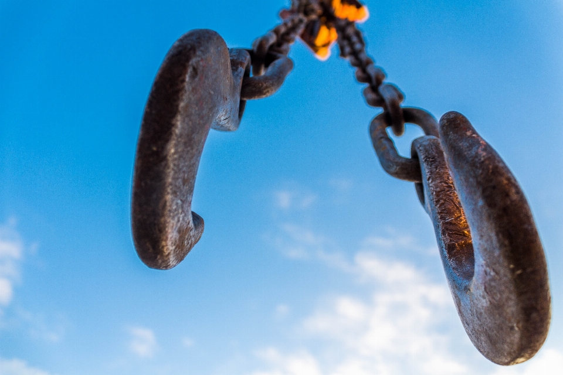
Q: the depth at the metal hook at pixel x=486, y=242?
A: 37.7 centimeters
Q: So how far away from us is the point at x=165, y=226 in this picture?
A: 38.8 centimeters
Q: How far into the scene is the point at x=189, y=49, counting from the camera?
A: 40.3 centimeters
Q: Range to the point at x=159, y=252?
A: 39.4 centimeters
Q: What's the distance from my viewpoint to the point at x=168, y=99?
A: 38.5 centimeters
